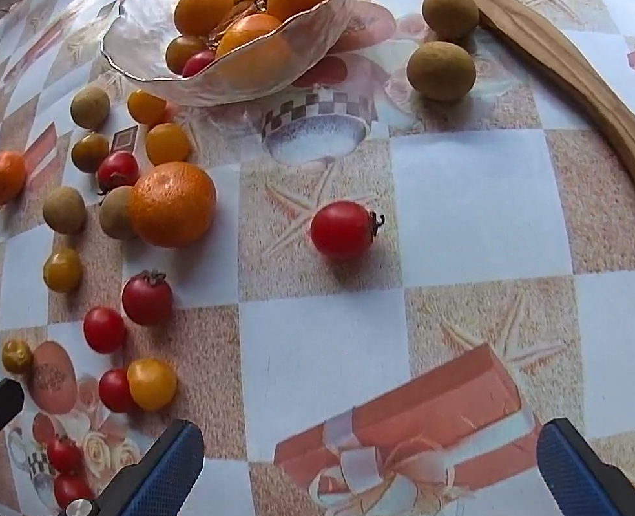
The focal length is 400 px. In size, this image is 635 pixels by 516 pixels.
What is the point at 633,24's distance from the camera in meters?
0.139

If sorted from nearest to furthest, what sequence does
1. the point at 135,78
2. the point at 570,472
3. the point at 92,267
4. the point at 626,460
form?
the point at 570,472 → the point at 626,460 → the point at 135,78 → the point at 92,267

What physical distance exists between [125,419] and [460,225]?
174 millimetres

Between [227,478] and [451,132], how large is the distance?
0.172 m

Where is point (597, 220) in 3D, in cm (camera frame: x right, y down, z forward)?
(11.0, -1.8, 12.9)

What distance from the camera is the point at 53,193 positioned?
0.183 m

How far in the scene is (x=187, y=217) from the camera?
149mm

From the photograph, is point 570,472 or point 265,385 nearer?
point 570,472

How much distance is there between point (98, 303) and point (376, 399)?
5.76 inches

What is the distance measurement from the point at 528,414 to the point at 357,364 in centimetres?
6.7

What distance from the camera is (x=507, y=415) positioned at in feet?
0.403

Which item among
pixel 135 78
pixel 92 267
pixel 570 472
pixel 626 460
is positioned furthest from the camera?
pixel 92 267

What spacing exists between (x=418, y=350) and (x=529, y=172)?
0.085m

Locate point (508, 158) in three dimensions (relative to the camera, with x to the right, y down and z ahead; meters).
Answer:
(0.076, -0.043, 0.145)

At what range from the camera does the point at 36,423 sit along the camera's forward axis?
0.600 feet

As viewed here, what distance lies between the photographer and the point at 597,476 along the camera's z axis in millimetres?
62

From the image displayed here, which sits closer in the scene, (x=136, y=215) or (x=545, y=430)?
(x=545, y=430)

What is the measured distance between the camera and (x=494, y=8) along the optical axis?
15.2 cm

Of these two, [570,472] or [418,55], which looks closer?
[570,472]

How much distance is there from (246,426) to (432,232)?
0.106 m

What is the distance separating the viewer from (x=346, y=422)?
0.138 meters

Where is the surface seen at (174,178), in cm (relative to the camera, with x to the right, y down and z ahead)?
(-5.7, -3.2, 15.0)

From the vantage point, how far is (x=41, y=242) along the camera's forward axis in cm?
20.9
